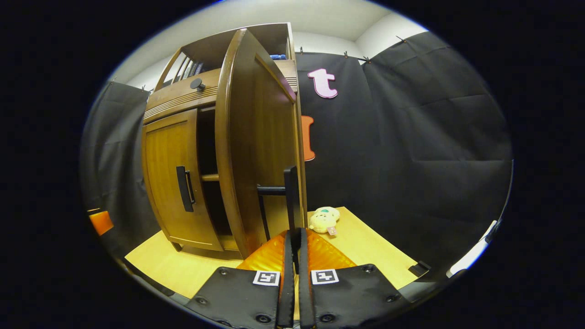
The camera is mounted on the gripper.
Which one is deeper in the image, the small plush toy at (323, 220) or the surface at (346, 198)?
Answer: surface at (346, 198)
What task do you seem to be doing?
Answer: I seem to be opening or closing a door of the wooden cabinet.
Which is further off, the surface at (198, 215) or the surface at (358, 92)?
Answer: surface at (358, 92)
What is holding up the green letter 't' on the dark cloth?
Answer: The letter 't' is pink, not green.
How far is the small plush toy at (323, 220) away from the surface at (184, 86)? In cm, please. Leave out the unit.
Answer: 88.0
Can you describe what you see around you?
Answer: A wooden cabinet stands on a light wooden surface, with one of its doors swung open toward the camera. Dark cloth hangs behind it with a pink letter 't' and an orange letter shape on it, and a pale soft toy lies to the right of the cabinet. My gripper, with black parts, orange fingers and two printed markers, is at the bottom of the view.
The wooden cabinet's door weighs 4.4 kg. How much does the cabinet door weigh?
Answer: 4.4 kg
